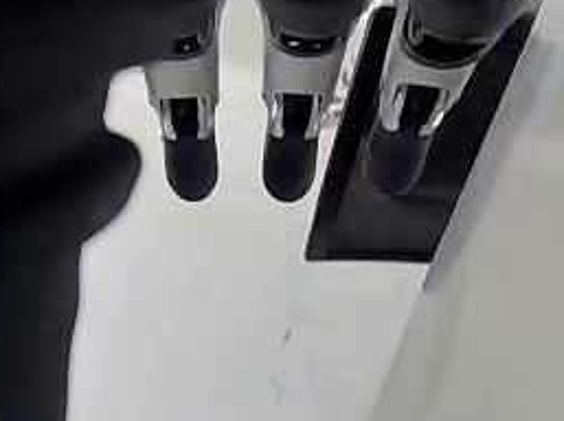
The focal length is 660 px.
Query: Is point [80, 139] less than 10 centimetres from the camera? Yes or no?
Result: Yes
